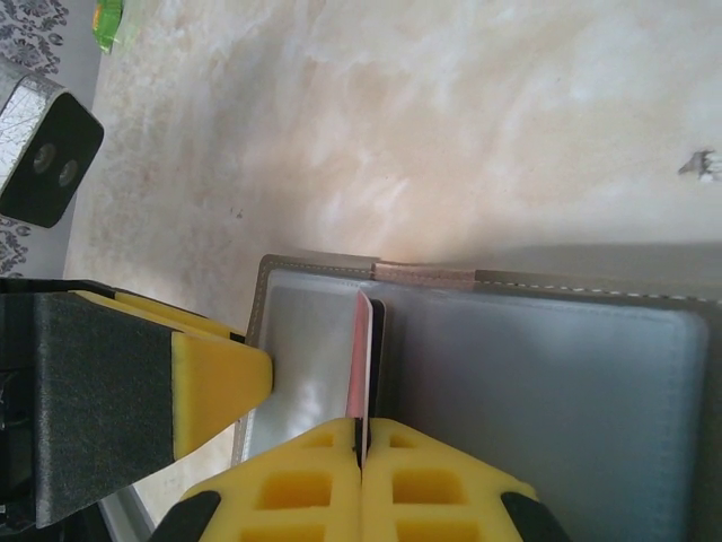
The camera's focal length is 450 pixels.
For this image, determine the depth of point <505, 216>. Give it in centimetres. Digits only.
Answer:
10.8
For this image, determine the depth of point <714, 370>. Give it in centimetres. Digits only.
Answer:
7.3
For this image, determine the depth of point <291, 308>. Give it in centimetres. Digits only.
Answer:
15.4
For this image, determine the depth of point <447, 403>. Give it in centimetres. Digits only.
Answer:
10.6
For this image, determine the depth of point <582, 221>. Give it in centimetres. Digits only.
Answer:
9.4
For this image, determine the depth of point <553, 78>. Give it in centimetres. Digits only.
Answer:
10.3
